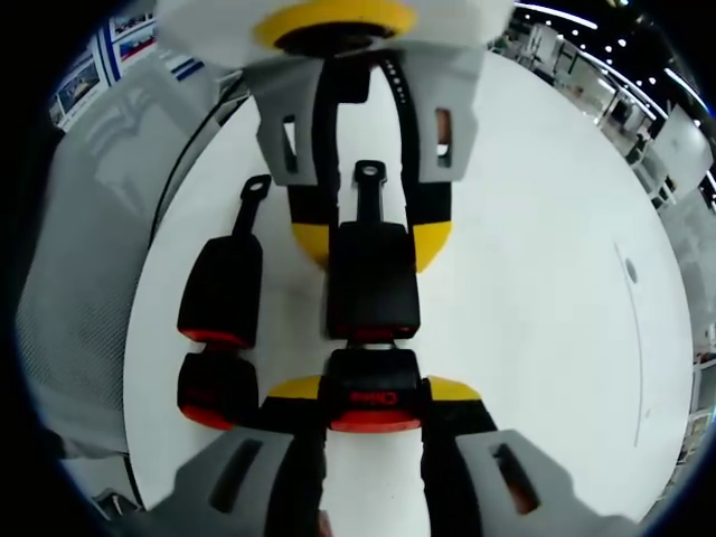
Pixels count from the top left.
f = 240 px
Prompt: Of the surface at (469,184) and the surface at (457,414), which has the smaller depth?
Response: The surface at (457,414).

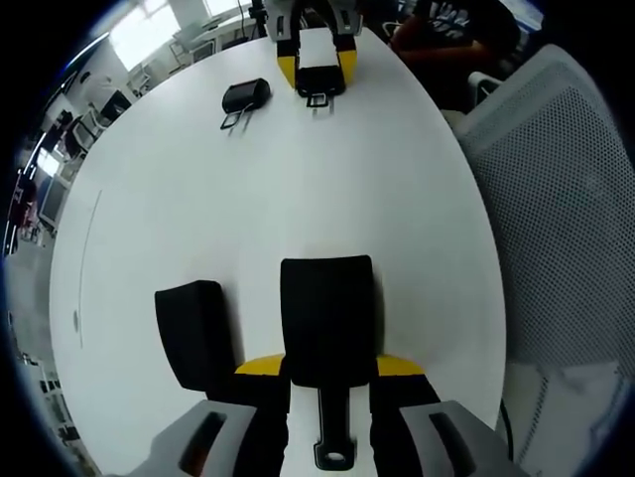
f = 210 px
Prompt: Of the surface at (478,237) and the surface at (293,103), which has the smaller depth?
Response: The surface at (478,237).

